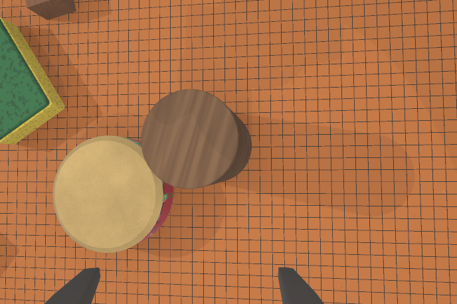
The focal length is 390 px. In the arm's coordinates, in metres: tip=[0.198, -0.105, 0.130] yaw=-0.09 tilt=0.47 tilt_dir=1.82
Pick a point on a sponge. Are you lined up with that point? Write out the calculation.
Sponge: at (2, 81)
Going straight down, the gripper lands at: (242, 211)
Offset right in the image ≈ -0.186 m
Offset up in the image ≈ 0.101 m
Image right, in the arm's axes = (cos(yaw), sin(yaw)) = (cos(-0.09), sin(-0.09)) = (0.996, -0.090)
Image up, in the arm's axes = (-sin(yaw), cos(yaw)) = (0.090, 0.996)
Move = offset right · image right + offset up · image up = -0.186 · (0.996, -0.090) + 0.101 · (0.090, 0.996) = (-0.176, 0.117) m
New position = tip + move = (0.198, -0.105) + (-0.176, 0.117) = (0.022, 0.012) m
Distance to move = √((-0.176)² + 0.117²) = 0.211 m
Lined up (within 0.02 m)? 0.211 ≥ 0.02, so no
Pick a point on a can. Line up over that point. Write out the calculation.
Can: at (109, 194)
Going straight down, the gripper lands at: (242, 211)
Offset right in the image ≈ -0.092 m
Offset up in the image ≈ 0.015 m
Image right, in the arm's axes = (cos(yaw), sin(yaw)) = (cos(-0.09), sin(-0.09)) = (0.996, -0.090)
Image up, in the arm's axes = (-sin(yaw), cos(yaw)) = (0.090, 0.996)
Move = offset right · image right + offset up · image up = -0.092 · (0.996, -0.090) + 0.015 · (0.090, 0.996) = (-0.090, 0.023) m
New position = tip + move = (0.198, -0.105) + (-0.090, 0.023) = (0.108, -0.082) m
Distance to move = √((-0.090)² + 0.023²) = 0.093 m
Lined up already (within 0.02 m)? 0.093 ≥ 0.02, so no
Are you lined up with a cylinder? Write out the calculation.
Cylinder: at (194, 140)
Going straight down, the gripper lands at: (242, 211)
Offset right in the image ≈ -0.018 m
Offset up in the image ≈ 0.050 m
Image right, in the arm's axes = (cos(yaw), sin(yaw)) = (cos(-0.09), sin(-0.09)) = (0.996, -0.090)
Image up, in the arm's axes = (-sin(yaw), cos(yaw)) = (0.090, 0.996)
Move = offset right · image right + offset up · image up = -0.018 · (0.996, -0.090) + 0.050 · (0.090, 0.996) = (-0.013, 0.051) m
New position = tip + move = (0.198, -0.105) + (-0.013, 0.051) = (0.185, -0.054) m
Distance to move = √((-0.013)² + 0.051²) = 0.053 m
Lined up (within 0.02 m)? 0.053 ≥ 0.02, so no
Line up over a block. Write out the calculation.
Block: at (49, 0)
Going straight down, the gripper lands at: (242, 211)
Offset right in the image ≈ -0.148 m
Offset up in the image ≈ 0.163 m
Image right, in the arm's axes = (cos(yaw), sin(yaw)) = (cos(-0.09), sin(-0.09)) = (0.996, -0.090)
Image up, in the arm's axes = (-sin(yaw), cos(yaw)) = (0.090, 0.996)
Move = offset right · image right + offset up · image up = -0.148 · (0.996, -0.090) + 0.163 · (0.090, 0.996) = (-0.133, 0.176) m
New position = tip + move = (0.198, -0.105) + (-0.133, 0.176) = (0.065, 0.071) m
Distance to move = √((-0.133)² + 0.176²) = 0.221 m
Lined up already (within 0.02 m)? 0.221 ≥ 0.02, so no
